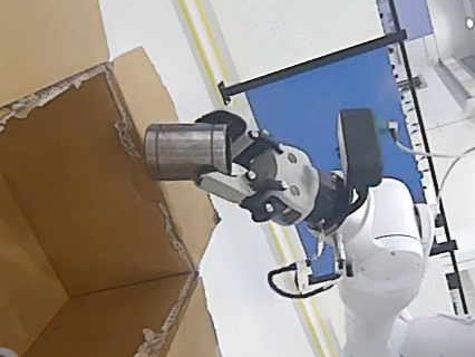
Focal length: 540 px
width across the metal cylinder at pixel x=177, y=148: 0.049 m
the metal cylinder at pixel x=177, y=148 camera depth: 0.472 m
